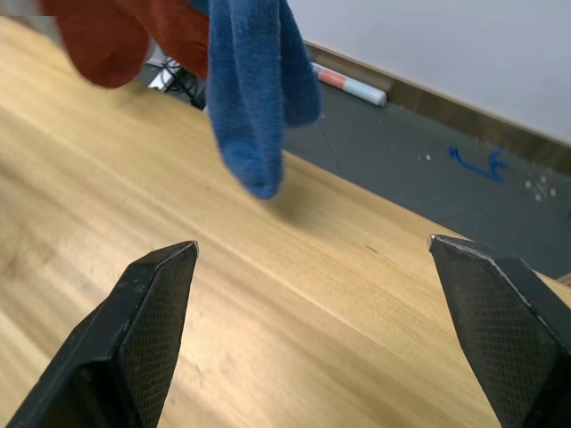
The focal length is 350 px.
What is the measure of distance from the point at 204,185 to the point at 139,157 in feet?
0.250

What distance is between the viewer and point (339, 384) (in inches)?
8.66

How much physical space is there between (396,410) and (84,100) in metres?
0.403

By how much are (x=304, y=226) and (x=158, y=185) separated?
0.137 meters

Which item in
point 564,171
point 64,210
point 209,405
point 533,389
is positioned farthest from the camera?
point 564,171

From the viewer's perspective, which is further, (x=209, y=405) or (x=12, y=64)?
(x=12, y=64)

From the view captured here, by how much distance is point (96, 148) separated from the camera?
337 millimetres

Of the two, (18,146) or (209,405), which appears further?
(18,146)

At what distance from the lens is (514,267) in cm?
7.3

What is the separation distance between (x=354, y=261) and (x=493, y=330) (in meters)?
0.184

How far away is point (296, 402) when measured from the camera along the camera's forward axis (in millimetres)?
218

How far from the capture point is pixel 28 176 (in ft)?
1.082

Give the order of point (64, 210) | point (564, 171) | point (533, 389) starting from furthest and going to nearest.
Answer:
1. point (564, 171)
2. point (64, 210)
3. point (533, 389)

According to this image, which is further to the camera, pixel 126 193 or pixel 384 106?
pixel 384 106

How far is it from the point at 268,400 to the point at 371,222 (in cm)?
14.3

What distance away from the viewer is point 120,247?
0.936ft

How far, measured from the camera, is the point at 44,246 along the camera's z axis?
11.54 inches

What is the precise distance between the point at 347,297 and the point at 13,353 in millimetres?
248

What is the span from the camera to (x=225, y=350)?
0.237 m

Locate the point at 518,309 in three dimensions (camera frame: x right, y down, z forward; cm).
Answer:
(4.4, 1.8, 6.4)

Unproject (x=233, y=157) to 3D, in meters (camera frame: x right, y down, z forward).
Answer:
(-0.036, -0.037, 0.237)

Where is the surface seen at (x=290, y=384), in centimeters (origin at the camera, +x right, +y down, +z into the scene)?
(0.3, 11.2, 22.3)

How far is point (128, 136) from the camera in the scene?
0.339m
